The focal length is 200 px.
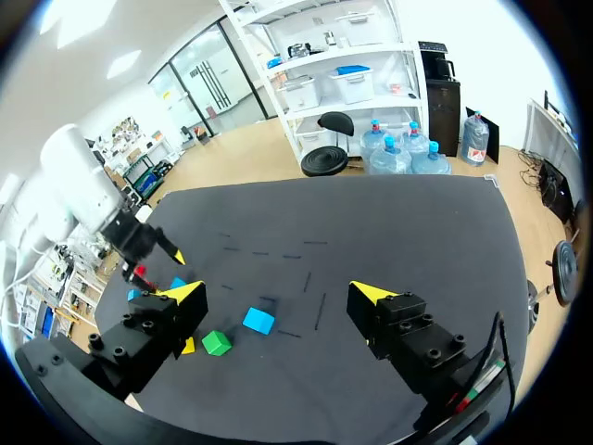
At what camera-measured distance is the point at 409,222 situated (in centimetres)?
28.8

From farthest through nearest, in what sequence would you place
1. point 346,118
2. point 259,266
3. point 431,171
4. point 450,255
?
point 346,118
point 431,171
point 259,266
point 450,255

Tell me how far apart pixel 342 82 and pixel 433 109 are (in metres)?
0.76

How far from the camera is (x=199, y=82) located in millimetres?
3011

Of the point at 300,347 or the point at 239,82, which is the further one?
the point at 239,82

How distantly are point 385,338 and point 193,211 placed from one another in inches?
25.10

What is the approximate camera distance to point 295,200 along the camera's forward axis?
17.19 inches

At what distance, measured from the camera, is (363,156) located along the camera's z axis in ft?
3.87

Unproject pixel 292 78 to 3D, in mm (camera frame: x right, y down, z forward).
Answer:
(75, -1259, 1469)

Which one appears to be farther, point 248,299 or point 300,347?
point 248,299

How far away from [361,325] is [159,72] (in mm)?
5241

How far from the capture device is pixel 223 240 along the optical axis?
439 mm

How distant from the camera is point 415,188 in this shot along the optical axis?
1.069 feet

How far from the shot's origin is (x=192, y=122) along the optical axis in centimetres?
381.4

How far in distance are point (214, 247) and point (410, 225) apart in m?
0.41

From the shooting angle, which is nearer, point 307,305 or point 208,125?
point 307,305

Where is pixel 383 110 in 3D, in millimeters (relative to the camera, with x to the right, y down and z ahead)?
(783, -835, 1245)

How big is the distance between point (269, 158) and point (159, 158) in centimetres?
329.7

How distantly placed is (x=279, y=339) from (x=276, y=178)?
1756 mm

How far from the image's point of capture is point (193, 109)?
3537 millimetres

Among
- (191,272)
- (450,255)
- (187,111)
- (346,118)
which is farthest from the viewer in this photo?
(187,111)

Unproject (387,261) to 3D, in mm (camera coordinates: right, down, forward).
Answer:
(157, 69, 262)

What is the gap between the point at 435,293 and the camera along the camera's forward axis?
0.644ft
